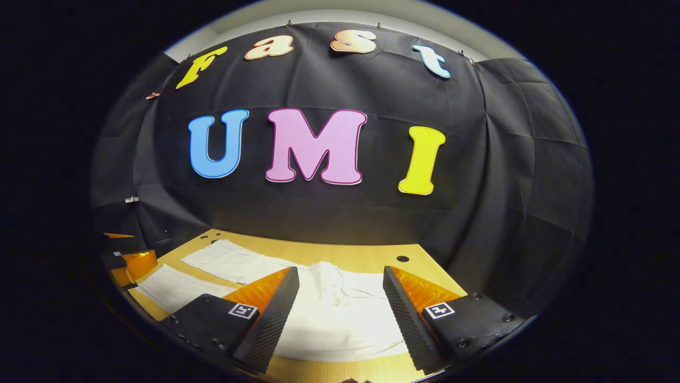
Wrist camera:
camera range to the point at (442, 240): 0.762 m
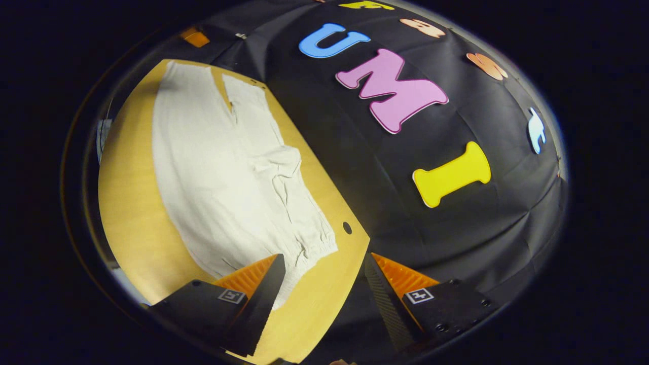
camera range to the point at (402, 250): 0.618 m
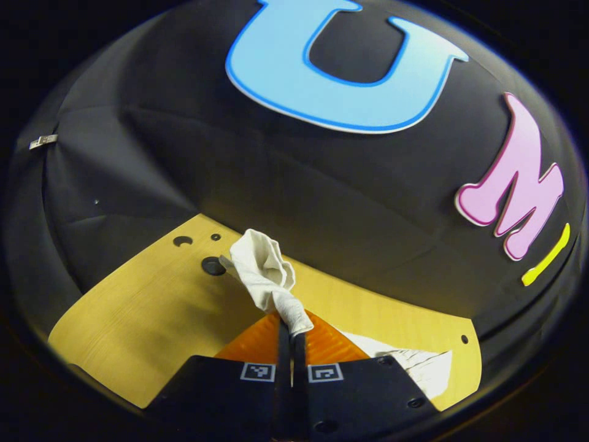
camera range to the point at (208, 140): 0.288 m
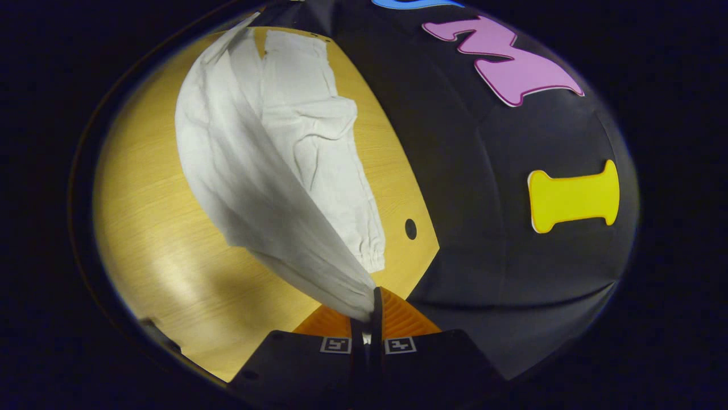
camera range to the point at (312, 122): 0.278 m
